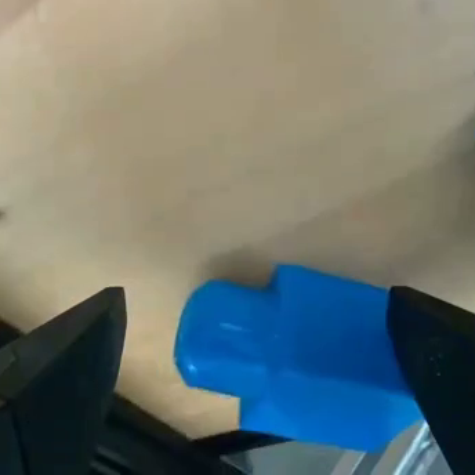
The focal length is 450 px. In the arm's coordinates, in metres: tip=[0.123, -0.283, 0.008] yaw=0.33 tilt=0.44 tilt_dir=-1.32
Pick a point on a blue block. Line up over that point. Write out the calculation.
Blue block: pixel (283, 345)
Going straight down, the gripper lands at: (253, 308)
Error right in the picture ≈ 0.006 m
Error up in the picture ≈ 0.002 m
Picture right, in the arm's axes = (cos(yaw), sin(yaw)) = (cos(0.33), sin(0.33)) = (0.946, 0.324)
Picture up, in the arm's axes = (-sin(yaw), cos(yaw)) = (-0.324, 0.946)
Move = error right · picture right + error up · picture up = 0.006 · (0.946, 0.324) + 0.002 · (-0.324, 0.946) = (0.005, 0.004) m
Target = tip + move = (0.123, -0.283) + (0.005, 0.004) = (0.128, -0.279) m
Distance to move = √(0.005² + 0.004²) = 0.006 m
Lined up before moving (within 0.02 m)? 0.006 < 0.02, so yes
